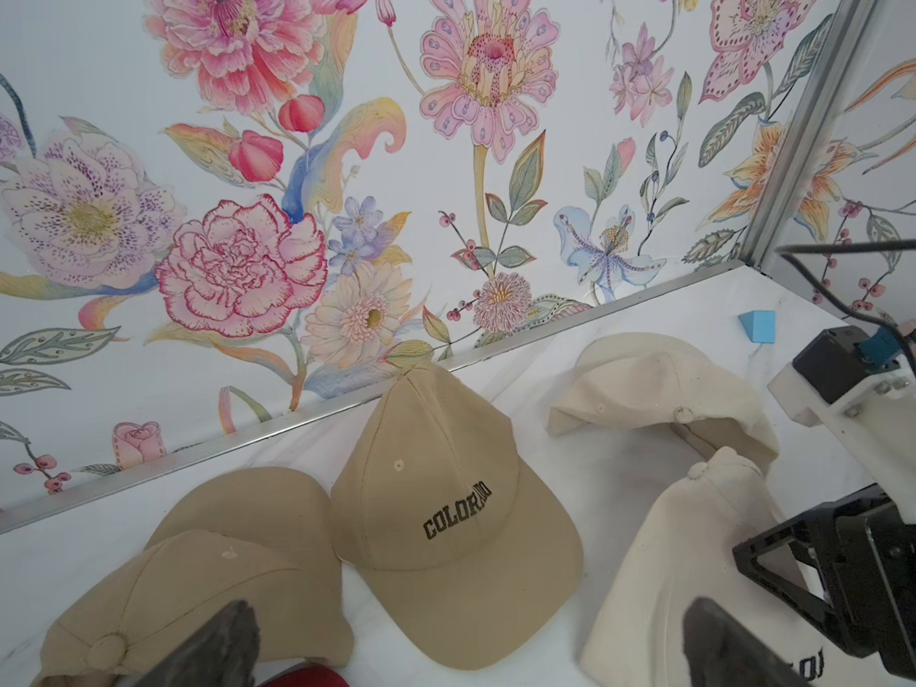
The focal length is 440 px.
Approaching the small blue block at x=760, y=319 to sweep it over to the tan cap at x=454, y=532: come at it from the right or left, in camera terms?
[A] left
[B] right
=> B
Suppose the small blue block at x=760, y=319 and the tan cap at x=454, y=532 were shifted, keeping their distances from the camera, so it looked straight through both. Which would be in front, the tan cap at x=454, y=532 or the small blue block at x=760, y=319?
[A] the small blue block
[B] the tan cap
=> B
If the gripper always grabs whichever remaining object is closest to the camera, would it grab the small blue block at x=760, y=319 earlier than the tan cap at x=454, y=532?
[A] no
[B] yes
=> A
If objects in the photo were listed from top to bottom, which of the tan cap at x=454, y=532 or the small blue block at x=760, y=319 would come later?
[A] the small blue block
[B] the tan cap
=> B
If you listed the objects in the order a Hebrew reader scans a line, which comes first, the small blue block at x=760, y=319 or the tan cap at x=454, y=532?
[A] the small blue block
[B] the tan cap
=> A
